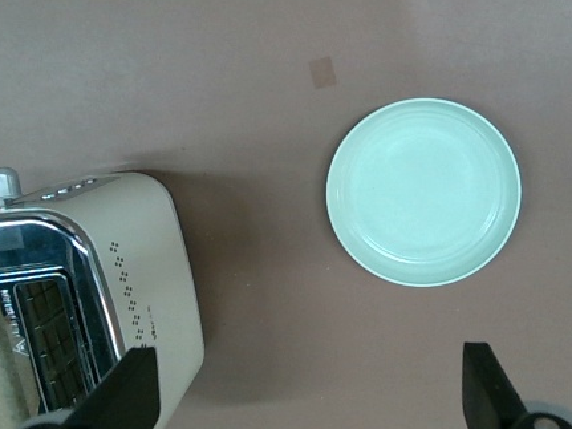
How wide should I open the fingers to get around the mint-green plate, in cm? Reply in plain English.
I'd estimate 20.0 centimetres.
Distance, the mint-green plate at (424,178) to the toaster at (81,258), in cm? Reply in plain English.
Estimated: 32.7 centimetres.
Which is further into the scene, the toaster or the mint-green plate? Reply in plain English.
The mint-green plate sits farther back.
